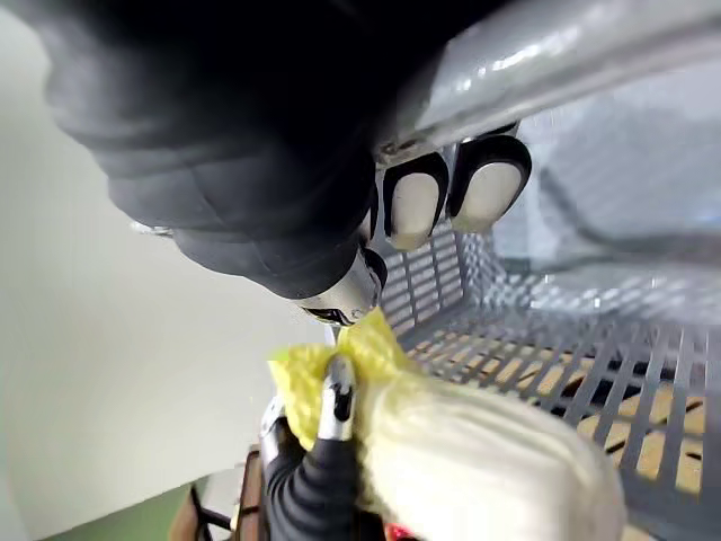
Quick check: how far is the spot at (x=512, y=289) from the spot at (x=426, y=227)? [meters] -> 0.275 meters.
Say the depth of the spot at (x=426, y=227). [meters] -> 0.103 meters.
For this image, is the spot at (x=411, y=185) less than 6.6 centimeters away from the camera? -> No.
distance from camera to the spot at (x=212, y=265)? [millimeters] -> 78 millimeters.
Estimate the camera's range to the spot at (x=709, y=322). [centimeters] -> 24.2 centimeters.
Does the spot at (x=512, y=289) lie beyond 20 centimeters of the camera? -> Yes.
